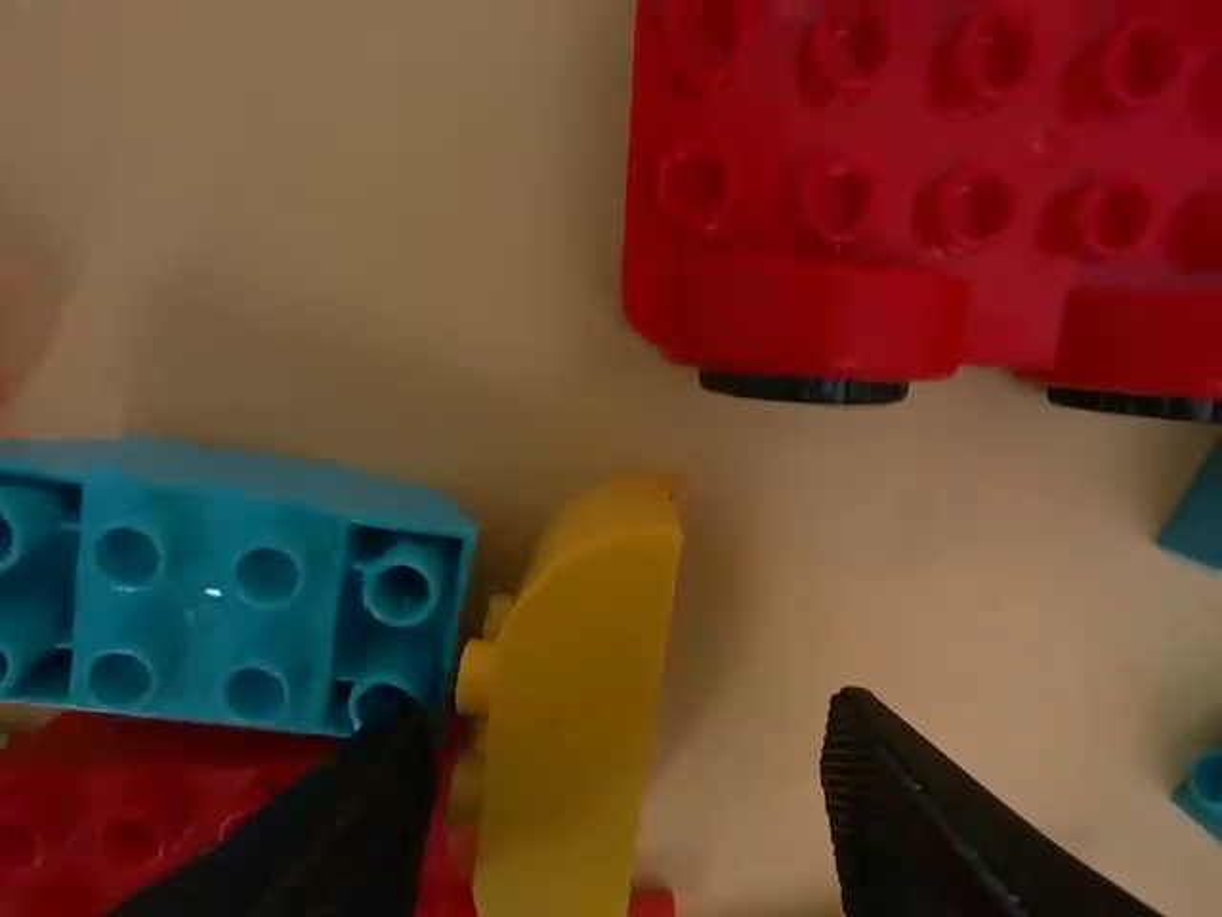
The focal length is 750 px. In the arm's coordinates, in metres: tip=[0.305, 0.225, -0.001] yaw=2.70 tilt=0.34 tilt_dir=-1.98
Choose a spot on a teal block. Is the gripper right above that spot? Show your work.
Teal block: at (231, 602)
Going straight down, the gripper lands at: (631, 736)
Gap right in the image ≈ -0.047 m
Gap up in the image ≈ 0.018 m
Image right, in the arm's axes = (cos(yaw), sin(yaw)) = (cos(2.70), sin(2.70)) = (-0.904, 0.427)
Image up, in the arm's axes = (-sin(yaw), cos(yaw)) = (-0.427, -0.904)
Move = gap right · image right + gap up · image up = -0.047 · (-0.904, 0.427) + 0.018 · (-0.427, -0.904) = (0.035, -0.036) m
Target = tip + move = (0.305, 0.225) + (0.035, -0.036) = (0.340, 0.189) m
Distance to move = √(0.035² + (-0.036)²) = 0.050 m
Lined up (within 0.02 m)? 0.050 ≥ 0.02, so no
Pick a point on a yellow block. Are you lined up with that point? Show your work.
Yellow block: at (575, 734)
Going straight down, the gripper lands at: (631, 736)
Gap right in the image ≈ -0.006 m
Gap up in the image ≈ 0.004 m
Image right, in the arm's axes = (cos(yaw), sin(yaw)) = (cos(2.70), sin(2.70)) = (-0.904, 0.427)
Image up, in the arm's axes = (-sin(yaw), cos(yaw)) = (-0.427, -0.904)
Move = gap right · image right + gap up · image up = -0.006 · (-0.904, 0.427) + 0.004 · (-0.427, -0.904) = (0.004, -0.006) m
Target = tip + move = (0.305, 0.225) + (0.004, -0.006) = (0.309, 0.219) m
Distance to move = √(0.004² + (-0.006)²) = 0.007 m
Lined up (within 0.02 m)? 0.007 < 0.02, so yes
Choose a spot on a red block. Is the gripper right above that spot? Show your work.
Red block: at (115, 824)
Going straight down, the gripper lands at: (631, 736)
Gap right in the image ≈ -0.065 m
Gap up in the image ≈ -0.010 m
Image right, in the arm's axes = (cos(yaw), sin(yaw)) = (cos(2.70), sin(2.70)) = (-0.904, 0.427)
Image up, in the arm's axes = (-sin(yaw), cos(yaw)) = (-0.427, -0.904)
Move = gap right · image right + gap up · image up = -0.065 · (-0.904, 0.427) + (-0.010) · (-0.427, -0.904) = (0.063, -0.019) m
Target = tip + move = (0.305, 0.225) + (0.063, -0.019) = (0.368, 0.206) m
Distance to move = √(0.063² + (-0.019)²) = 0.066 m
Lined up (within 0.02 m)? 0.066 ≥ 0.02, so no
